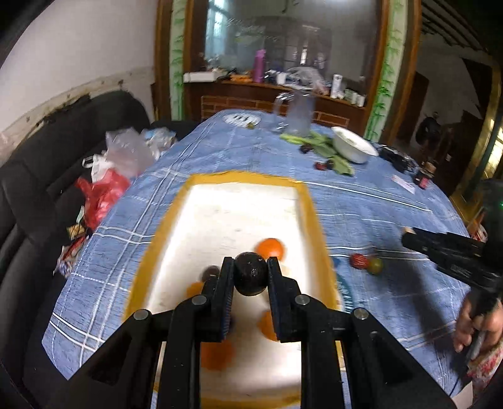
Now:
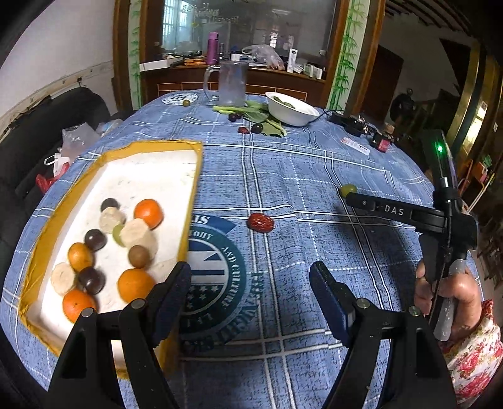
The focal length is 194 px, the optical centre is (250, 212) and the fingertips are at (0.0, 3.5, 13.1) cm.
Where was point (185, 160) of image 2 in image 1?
[283, 196]
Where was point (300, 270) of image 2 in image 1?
[388, 299]
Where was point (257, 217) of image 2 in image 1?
[358, 257]
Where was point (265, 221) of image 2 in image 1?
[364, 261]
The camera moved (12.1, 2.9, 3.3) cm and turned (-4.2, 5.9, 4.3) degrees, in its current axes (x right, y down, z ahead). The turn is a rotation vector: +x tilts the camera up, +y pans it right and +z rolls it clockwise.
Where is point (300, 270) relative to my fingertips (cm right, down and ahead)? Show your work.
Same point in image 1: (388, 299)
Lens distortion: too large to triangulate
Depth ≈ 18.1 cm
Right of the camera ≈ 4.9 cm
Down from the camera ≈ 5.8 cm
Offset = (right, down, depth) - fingertips = (4.9, 5.8, 18.1) - (0.0, 3.5, 13.1) = (4.9, 2.3, 5.0) cm
Between the fingers? no
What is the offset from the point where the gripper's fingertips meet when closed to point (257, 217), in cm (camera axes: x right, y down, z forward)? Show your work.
Same point in image 1: (358, 257)
Lens distortion: too large to triangulate
Depth ≈ 21.7 cm
Right of the camera = (x - centre x) · depth / focal length = (257 - 250) · 21.7 / 194 = 0.8 cm
Down from the camera = (y - centre y) · depth / focal length = (217 - 212) · 21.7 / 194 = 0.6 cm
Offset = (right, down, depth) - fingertips = (0.8, 0.6, 21.7) - (0.0, 3.5, 13.1) = (0.8, -2.9, 8.6) cm
Between the fingers? no
